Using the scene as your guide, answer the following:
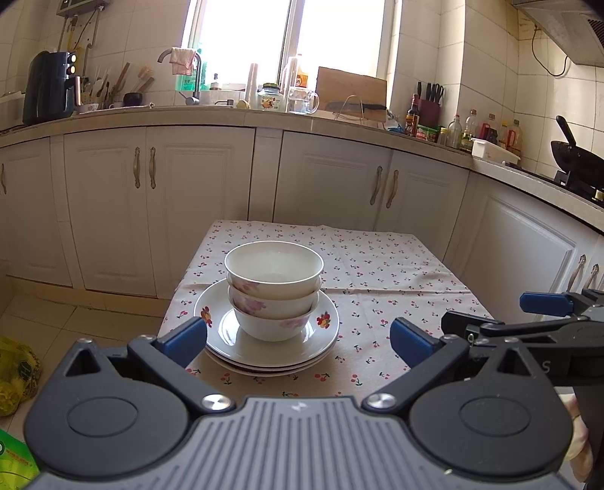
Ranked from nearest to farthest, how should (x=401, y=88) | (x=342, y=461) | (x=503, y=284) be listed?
(x=342, y=461), (x=503, y=284), (x=401, y=88)

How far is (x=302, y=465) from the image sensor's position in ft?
0.124

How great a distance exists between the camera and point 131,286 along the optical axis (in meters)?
1.010

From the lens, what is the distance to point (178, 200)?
88.5 centimetres

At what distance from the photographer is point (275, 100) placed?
110.4 cm

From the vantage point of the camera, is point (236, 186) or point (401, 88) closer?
point (236, 186)

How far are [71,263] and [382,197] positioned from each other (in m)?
1.305

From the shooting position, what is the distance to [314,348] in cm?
31.2

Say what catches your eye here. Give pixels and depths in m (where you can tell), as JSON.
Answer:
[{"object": "cloth-covered table", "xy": [378, 271], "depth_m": 0.561}, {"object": "wok", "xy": [578, 158]}]

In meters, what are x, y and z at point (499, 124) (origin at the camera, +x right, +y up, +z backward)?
(1.023, 0.662, -1.059)

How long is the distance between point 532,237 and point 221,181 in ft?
3.366

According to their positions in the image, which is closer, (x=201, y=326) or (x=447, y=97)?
(x=201, y=326)

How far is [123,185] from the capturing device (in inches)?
32.48

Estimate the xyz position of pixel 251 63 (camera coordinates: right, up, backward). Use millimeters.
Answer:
(-216, 855, -1046)

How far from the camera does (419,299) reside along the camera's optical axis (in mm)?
479

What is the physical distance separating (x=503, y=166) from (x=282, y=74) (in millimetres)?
1070

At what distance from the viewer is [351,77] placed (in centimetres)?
115.4

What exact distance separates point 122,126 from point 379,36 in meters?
1.356
